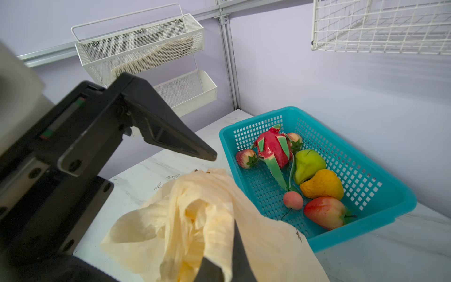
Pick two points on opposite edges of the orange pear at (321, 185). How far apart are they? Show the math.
Physical size ≈ 5.7 cm
Edge pixels: (321, 196), (323, 169)
Apparent size = √((323 - 321)² + (196 - 169)²) = 27 px
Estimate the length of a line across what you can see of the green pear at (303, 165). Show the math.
Physical size ≈ 6.8 cm
Edge pixels: (295, 171), (319, 155)
Apparent size = √((319 - 295)² + (171 - 155)²) = 29 px
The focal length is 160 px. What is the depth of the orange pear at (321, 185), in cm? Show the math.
Depth = focal length × physical size / apparent size = 160 × 5.7 / 27 = 33.8 cm
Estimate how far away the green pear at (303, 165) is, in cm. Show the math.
Depth = focal length × physical size / apparent size = 160 × 6.8 / 29 = 37.5 cm
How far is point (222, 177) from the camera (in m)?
0.097
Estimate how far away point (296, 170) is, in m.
0.404
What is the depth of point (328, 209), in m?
0.306
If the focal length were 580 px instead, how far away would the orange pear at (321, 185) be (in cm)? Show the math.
Depth = focal length × physical size / apparent size = 580 × 5.7 / 27 = 122.4 cm
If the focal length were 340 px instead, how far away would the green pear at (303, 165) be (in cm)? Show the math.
Depth = focal length × physical size / apparent size = 340 × 6.8 / 29 = 79.7 cm
